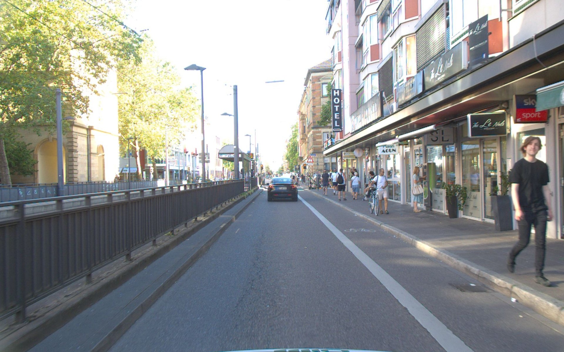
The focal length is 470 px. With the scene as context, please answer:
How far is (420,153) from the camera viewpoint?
18337 mm

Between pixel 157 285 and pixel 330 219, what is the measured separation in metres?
10.9

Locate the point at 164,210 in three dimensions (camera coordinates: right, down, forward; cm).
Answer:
(-225, 67, 878)

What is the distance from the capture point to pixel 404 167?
69.5ft

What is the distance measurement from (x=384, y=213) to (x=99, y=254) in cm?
1327

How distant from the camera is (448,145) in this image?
51.5ft

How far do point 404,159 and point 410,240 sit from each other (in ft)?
34.1

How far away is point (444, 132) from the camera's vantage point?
14.5 meters

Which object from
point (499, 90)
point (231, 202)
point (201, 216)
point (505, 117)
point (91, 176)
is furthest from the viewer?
point (91, 176)

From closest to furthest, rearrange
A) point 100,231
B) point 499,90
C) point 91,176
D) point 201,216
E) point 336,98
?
point 100,231
point 499,90
point 201,216
point 336,98
point 91,176

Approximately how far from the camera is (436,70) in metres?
13.7

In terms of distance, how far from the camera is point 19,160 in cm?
3960

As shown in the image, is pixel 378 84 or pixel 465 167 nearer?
pixel 465 167

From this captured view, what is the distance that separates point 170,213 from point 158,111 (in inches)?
2187

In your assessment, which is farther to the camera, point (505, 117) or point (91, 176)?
point (91, 176)

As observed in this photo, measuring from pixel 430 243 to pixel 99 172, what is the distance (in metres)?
46.9

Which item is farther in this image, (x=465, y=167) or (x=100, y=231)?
(x=465, y=167)

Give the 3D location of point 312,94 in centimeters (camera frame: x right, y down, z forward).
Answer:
(397, -1181, 7410)

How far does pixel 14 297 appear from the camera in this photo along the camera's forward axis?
3684 millimetres

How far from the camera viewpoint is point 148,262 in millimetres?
6949

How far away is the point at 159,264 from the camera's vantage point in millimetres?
7397

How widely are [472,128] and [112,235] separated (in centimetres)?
1114

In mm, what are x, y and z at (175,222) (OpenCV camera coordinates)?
(-2236, 950, 9523)
